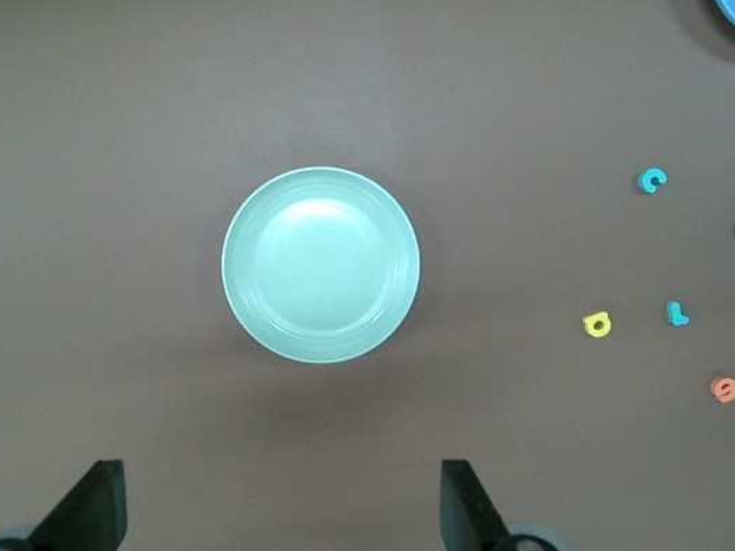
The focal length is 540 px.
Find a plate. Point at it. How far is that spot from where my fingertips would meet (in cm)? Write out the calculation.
Where the fingertips would meet: at (284, 471), depth ≈ 16.4 cm
Plate: at (321, 248), depth ≈ 55.0 cm
Forward = object depth − fingertip depth = 55.0 − 16.4 = 38.6 cm
Right of the fingertips ≈ 1.4 cm
Down from the fingertips ≈ -8.3 cm
Straight-line distance = √(forward² + right² + down²) = √(38.6² + 1.4² + (-8.3)²) = 39.5 cm
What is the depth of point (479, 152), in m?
0.549
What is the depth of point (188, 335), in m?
0.566
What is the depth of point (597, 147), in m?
0.549
